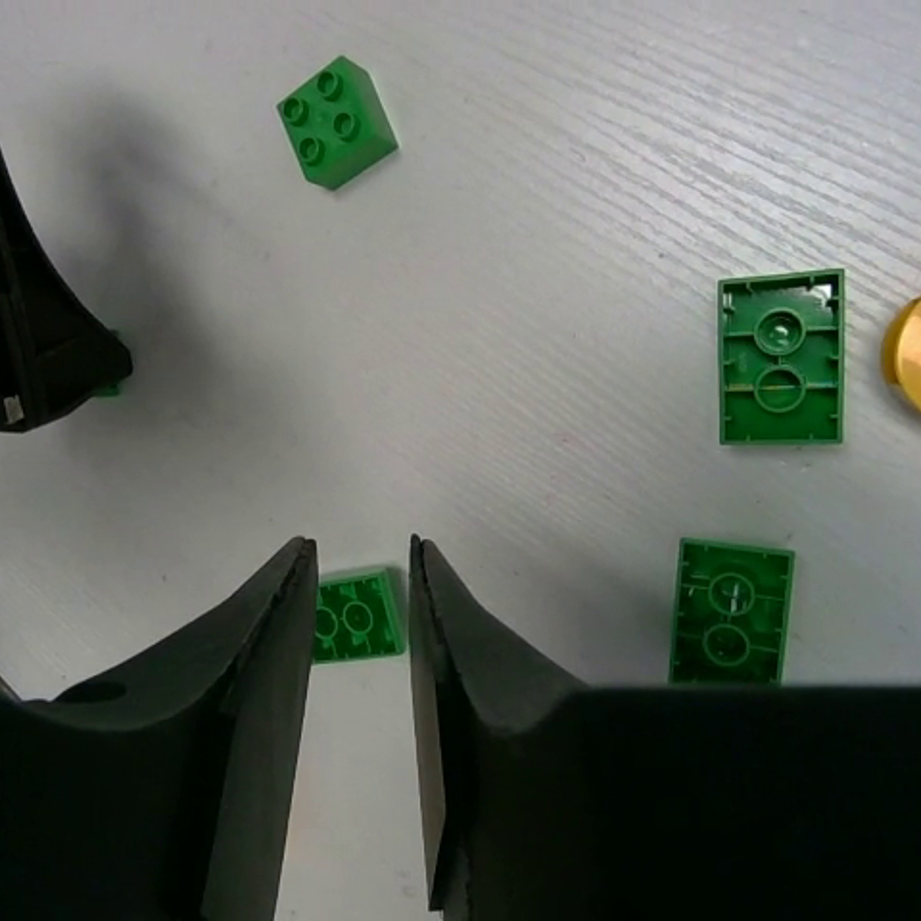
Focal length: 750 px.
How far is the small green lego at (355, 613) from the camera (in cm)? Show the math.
True size ≈ 3.5 cm
Edges: (352, 570), (359, 658)
Size in pixels = √((359 − 352)² + (658 − 570)²) = 88 px
Depth = focal length × true size ÷ size in pixels = 750 × 3.5 ÷ 88 = 29.8 cm
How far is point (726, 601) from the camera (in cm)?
22.7
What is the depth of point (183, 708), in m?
0.067
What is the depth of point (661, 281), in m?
0.242
